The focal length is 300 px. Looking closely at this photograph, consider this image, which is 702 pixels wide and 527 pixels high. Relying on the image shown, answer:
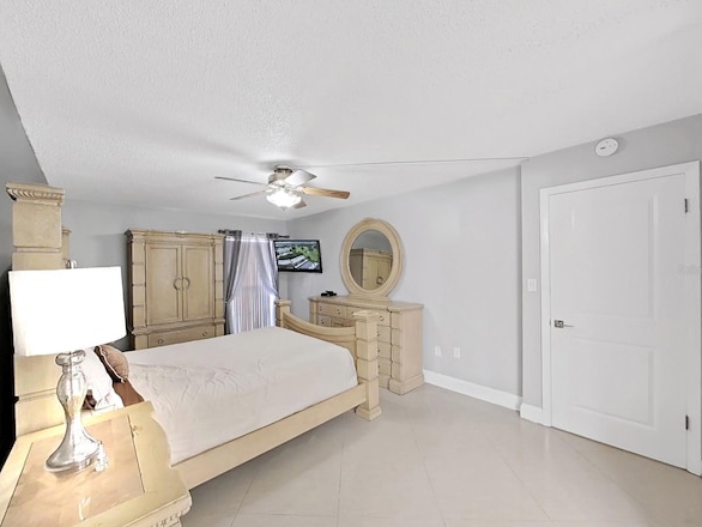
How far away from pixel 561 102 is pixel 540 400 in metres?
2.34

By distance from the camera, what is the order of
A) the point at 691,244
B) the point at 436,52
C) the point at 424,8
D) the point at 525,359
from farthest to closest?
the point at 525,359, the point at 691,244, the point at 436,52, the point at 424,8

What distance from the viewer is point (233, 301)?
4810mm

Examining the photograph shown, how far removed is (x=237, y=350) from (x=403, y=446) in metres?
1.60

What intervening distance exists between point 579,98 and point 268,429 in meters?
2.75

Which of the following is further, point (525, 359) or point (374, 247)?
point (374, 247)

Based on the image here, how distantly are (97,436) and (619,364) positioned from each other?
320 centimetres

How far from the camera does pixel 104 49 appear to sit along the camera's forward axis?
119 cm

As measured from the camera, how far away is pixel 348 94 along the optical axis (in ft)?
5.17

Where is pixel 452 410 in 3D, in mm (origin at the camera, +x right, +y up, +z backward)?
(975, -1431, -2932)

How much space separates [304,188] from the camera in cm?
259

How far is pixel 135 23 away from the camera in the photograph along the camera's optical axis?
1073 mm

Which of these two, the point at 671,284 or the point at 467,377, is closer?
the point at 671,284

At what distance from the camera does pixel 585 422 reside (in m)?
2.43

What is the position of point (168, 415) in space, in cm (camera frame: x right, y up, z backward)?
(-102, -84, -161)

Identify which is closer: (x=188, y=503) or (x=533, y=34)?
(x=188, y=503)

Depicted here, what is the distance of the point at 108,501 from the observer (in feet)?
2.56

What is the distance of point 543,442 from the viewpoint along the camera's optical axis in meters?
2.39

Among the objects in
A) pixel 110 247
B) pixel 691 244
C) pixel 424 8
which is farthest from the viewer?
pixel 110 247

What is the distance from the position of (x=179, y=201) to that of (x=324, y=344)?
281 centimetres

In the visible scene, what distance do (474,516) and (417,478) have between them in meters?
0.39

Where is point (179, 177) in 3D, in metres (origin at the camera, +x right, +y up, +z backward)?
(-1.66, 0.82, -2.85)

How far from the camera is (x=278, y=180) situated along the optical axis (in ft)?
8.19
